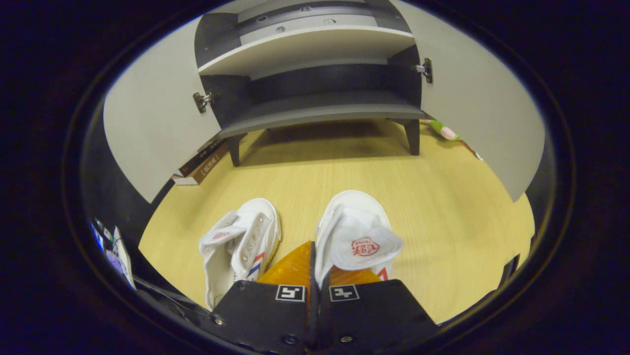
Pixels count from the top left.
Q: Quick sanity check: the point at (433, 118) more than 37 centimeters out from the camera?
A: No
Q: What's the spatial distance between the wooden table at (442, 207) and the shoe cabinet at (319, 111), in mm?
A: 306 millimeters
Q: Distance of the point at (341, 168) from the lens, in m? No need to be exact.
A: 0.34 meters
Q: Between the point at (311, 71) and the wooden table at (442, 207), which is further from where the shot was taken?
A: The point at (311, 71)
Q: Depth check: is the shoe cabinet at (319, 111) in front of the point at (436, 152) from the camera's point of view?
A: Yes
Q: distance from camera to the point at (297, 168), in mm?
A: 370 millimeters
